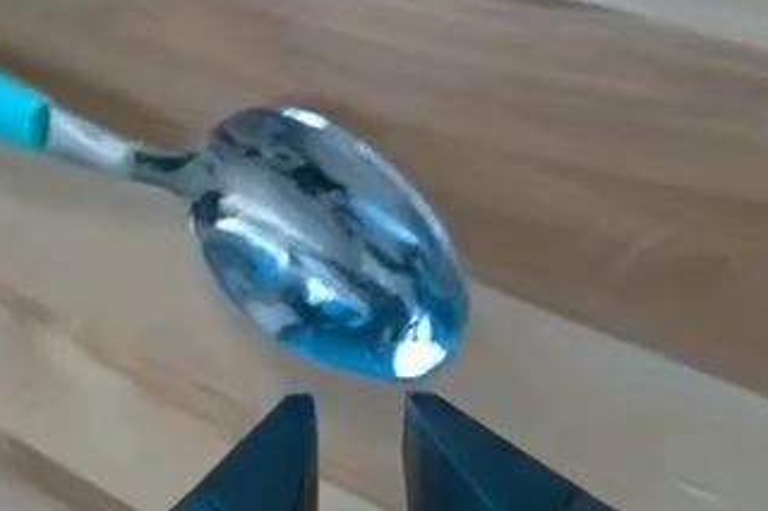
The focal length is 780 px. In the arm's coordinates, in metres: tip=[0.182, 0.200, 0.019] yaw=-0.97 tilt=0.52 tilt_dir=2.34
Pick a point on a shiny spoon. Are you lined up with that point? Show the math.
Shiny spoon: pixel (318, 272)
Where the gripper would land: (417, 371)
Offset right in the picture ≈ -0.018 m
Offset up in the picture ≈ 0.013 m
Picture right, in the arm's axes = (cos(yaw), sin(yaw)) = (cos(-0.97), sin(-0.97)) = (0.565, -0.825)
Picture up, in the arm's axes = (-sin(yaw), cos(yaw)) = (0.825, 0.565)
Move = offset right × picture right + offset up × picture up = -0.018 × (0.565, -0.825) + 0.013 × (0.825, 0.565) = (0.001, 0.022) m
Target = tip + move = (0.182, 0.200) + (0.001, 0.022) = (0.183, 0.222) m
Distance to move = √(0.001² + 0.022²) = 0.022 m
Lined up (within 0.02 m)? 0.022 ≥ 0.02, so no
